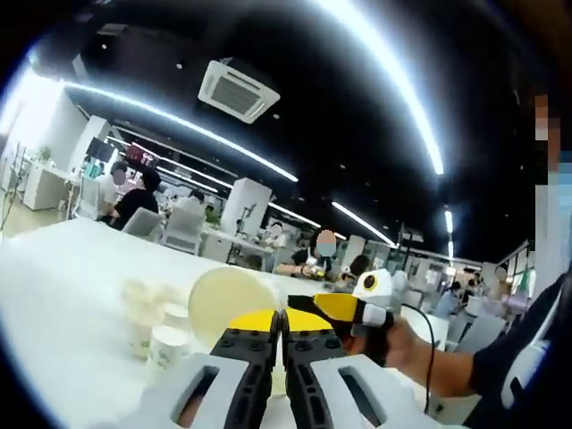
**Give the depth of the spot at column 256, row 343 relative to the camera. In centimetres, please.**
7.4 centimetres

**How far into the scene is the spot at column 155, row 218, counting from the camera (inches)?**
57.8 inches

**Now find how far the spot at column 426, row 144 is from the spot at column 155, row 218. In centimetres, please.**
308.8 centimetres

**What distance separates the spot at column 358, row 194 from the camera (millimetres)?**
4046 millimetres

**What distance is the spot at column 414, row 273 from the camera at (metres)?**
3.999 metres

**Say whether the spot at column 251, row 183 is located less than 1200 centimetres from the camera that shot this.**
Yep

